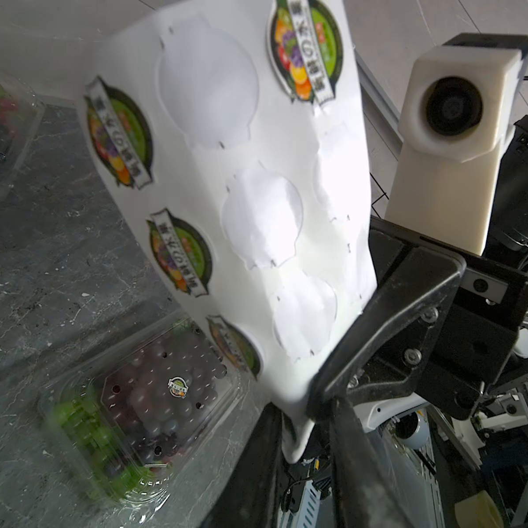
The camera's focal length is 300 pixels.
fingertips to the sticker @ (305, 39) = 3.8 inches.
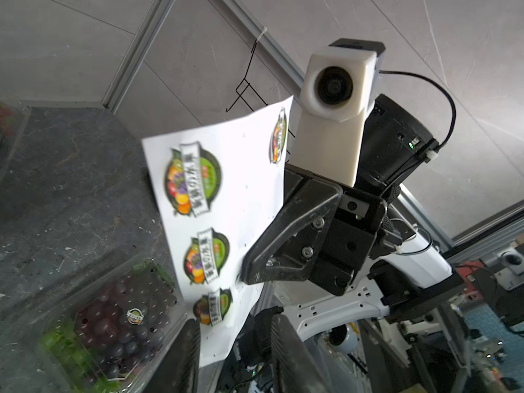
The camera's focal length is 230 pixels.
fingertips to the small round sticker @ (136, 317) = 12.4 inches.
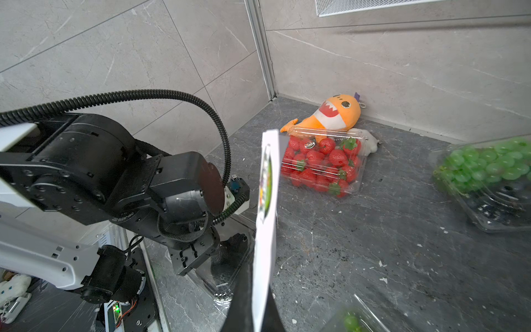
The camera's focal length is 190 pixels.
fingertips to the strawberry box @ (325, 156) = 16.0 inches.
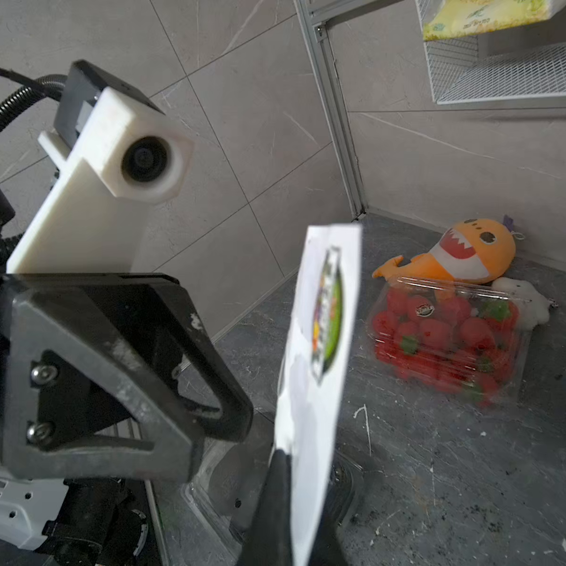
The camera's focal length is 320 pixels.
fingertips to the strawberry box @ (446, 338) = 15.7 inches.
